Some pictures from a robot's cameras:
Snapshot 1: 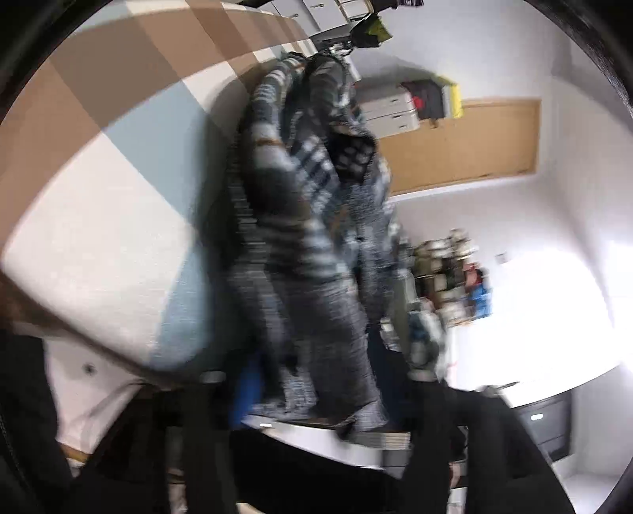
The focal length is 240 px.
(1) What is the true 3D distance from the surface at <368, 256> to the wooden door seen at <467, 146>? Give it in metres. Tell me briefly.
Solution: Straight-line distance, the surface at <368, 256> to the wooden door seen at <467, 146>: 2.32 meters.
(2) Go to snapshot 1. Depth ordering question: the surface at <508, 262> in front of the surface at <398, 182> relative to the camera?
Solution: yes
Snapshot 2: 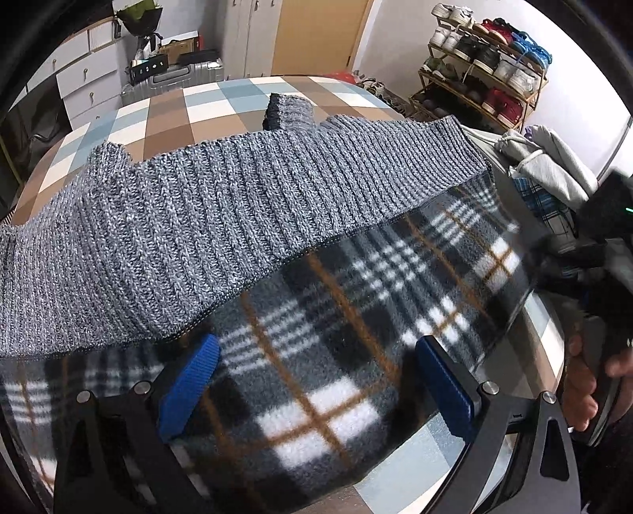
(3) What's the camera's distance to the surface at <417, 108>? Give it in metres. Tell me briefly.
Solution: In this image, the depth of the surface at <417, 108> is roughly 1.27 meters.
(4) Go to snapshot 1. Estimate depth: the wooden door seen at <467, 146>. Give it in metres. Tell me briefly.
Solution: The estimated depth of the wooden door seen at <467, 146> from the camera is 1.78 meters.
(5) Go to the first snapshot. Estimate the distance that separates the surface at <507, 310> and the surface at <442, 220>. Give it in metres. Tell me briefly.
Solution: The distance of the surface at <507, 310> from the surface at <442, 220> is about 1.11 meters.
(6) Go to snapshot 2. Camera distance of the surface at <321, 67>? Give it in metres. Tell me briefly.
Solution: The range from the camera to the surface at <321, 67> is 1.56 meters.
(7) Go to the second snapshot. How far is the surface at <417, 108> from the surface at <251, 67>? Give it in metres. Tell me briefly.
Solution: As the crow flies, the surface at <417, 108> to the surface at <251, 67> is 1.07 meters.
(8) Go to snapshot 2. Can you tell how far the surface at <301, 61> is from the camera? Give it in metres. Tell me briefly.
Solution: Along the camera's viewing axis, the surface at <301, 61> is 1.44 meters out.
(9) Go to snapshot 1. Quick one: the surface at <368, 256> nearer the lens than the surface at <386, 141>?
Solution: yes
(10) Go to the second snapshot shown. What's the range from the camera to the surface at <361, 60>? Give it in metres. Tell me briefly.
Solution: The distance from the camera to the surface at <361, 60> is 1.60 meters.
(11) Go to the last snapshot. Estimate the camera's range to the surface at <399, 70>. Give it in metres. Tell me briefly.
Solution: From the lens, the surface at <399, 70> is about 1.36 meters away.
